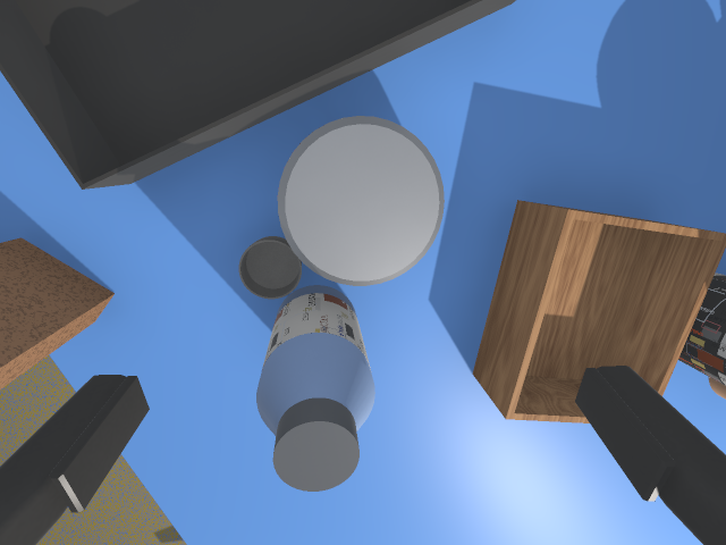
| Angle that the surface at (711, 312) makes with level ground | 90 deg |
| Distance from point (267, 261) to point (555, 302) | 19 cm |
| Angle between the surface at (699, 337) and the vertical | 0 deg |
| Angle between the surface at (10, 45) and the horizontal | 90 deg |
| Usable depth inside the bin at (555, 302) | 4 cm |
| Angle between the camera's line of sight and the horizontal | 72 deg |
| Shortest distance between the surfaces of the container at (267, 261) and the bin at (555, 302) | 13 cm |
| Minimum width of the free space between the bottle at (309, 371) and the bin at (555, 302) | 9 cm |
